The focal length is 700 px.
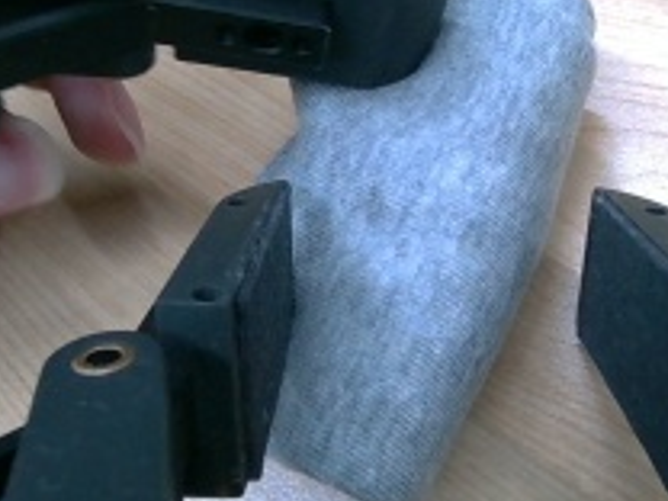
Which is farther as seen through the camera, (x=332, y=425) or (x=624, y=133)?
(x=624, y=133)

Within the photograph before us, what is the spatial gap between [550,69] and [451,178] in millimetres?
20

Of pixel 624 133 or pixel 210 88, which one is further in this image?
pixel 210 88

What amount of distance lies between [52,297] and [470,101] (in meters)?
0.10

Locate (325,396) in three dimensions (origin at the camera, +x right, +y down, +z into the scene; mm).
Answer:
(-1, 18, 86)

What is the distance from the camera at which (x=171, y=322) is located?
0.07m

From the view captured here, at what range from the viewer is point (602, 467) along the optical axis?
0.10 m

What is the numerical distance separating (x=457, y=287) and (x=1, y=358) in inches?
4.38

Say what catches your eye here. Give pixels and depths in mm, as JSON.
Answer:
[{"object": "folded grey cloth", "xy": [441, 232], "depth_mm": 97}]

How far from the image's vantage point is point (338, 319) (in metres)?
0.09

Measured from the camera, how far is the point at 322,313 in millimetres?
89

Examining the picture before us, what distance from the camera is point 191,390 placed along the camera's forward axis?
0.223 feet

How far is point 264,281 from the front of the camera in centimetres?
7.6

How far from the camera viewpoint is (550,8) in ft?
0.31

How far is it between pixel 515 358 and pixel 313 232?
4.0 cm

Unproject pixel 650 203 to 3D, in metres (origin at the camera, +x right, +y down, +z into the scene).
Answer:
(0.039, -0.006, 0.084)

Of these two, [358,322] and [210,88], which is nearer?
[358,322]

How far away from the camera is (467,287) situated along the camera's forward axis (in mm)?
88
